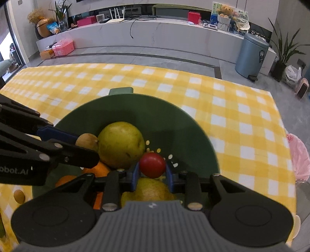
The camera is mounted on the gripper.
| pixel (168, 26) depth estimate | 113.3 centimeters |
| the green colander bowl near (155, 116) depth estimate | 17.5 centimeters |
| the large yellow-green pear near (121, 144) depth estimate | 16.0 centimeters |
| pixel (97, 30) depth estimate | 131.6 centimeters |
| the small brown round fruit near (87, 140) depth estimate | 13.0 centimeters |
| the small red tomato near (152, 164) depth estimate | 13.8 centimeters |
